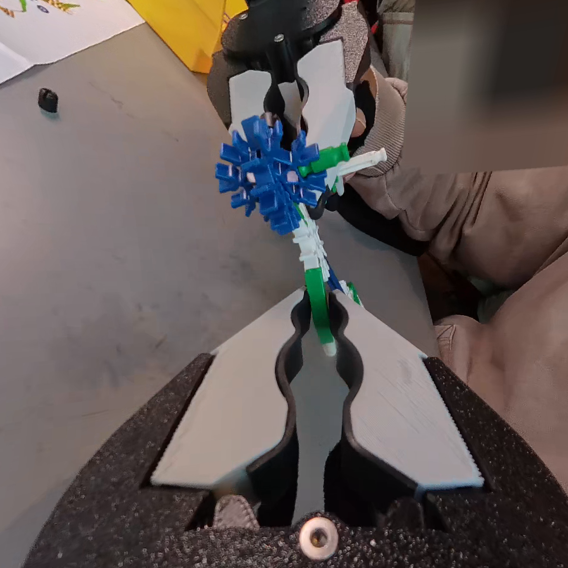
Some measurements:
The grey table seen at (57,274) lies at roughly 18cm from the camera.
Looking at the spot at (514,324) and the white connector seen at (310,243), what sits nearer the lens is the white connector seen at (310,243).
From the lens, the green rod seen at (320,312) is about 13cm away.
The estimated depth of the spot at (182,340) from the camera is 19cm.
